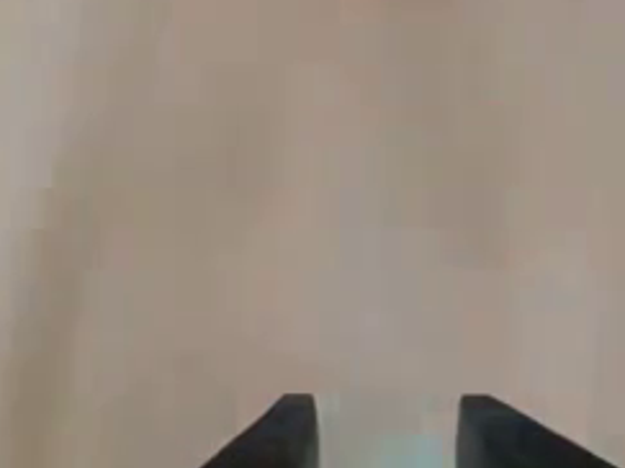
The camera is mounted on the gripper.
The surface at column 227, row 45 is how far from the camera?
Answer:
Its depth is about 0.226 metres.
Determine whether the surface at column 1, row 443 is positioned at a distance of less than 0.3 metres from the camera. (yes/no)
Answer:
Yes.
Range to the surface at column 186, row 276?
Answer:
The camera is 0.215 metres from the surface at column 186, row 276.
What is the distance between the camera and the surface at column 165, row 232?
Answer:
The camera is 0.216 metres from the surface at column 165, row 232.
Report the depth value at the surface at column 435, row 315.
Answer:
That's 0.218 metres.
